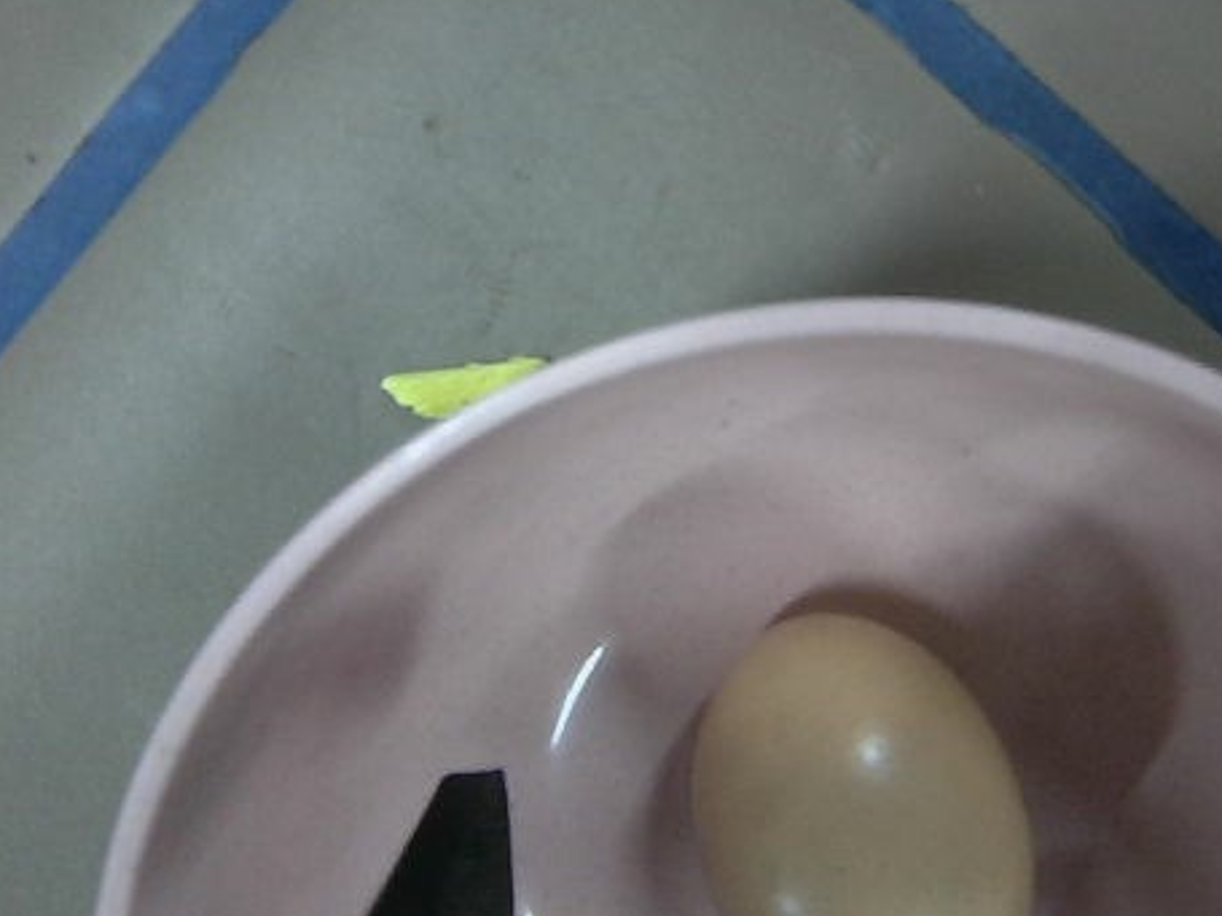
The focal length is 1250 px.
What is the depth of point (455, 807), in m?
0.136
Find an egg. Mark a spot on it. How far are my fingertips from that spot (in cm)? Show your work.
Where the fingertips would meet: at (869, 803), depth ≈ 16.0 cm
Egg: at (863, 836), depth ≈ 15.3 cm
Forward = object depth - fingertip depth = 15.3 - 16.0 = -0.7 cm
Right of the fingertips ≈ -0.1 cm
Down from the fingertips ≈ 0.2 cm
Straight-line distance = √(forward² + right² + down²) = √((-0.7)² + (-0.1)² + 0.2²) = 0.7 cm
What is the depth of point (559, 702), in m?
0.176
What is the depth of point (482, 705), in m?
0.169
